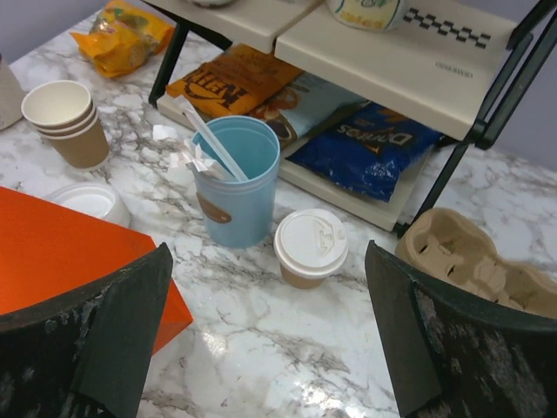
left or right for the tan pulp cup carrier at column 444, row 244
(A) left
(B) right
B
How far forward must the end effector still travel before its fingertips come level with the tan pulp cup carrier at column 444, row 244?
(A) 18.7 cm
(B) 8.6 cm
A
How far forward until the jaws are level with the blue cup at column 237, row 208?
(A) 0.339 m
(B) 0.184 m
B
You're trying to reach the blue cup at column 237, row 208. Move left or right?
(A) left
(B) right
A
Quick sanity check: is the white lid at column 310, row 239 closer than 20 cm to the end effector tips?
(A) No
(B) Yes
A
